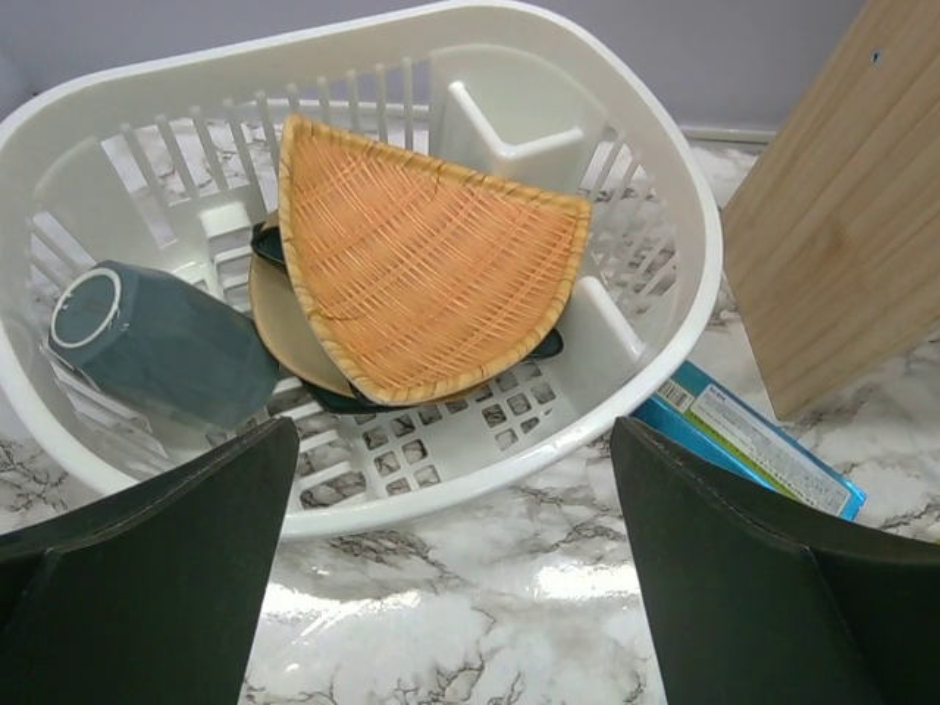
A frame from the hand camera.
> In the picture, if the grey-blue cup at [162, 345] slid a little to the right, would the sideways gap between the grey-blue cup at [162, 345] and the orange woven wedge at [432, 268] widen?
no
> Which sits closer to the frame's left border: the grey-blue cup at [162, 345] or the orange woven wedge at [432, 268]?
the grey-blue cup
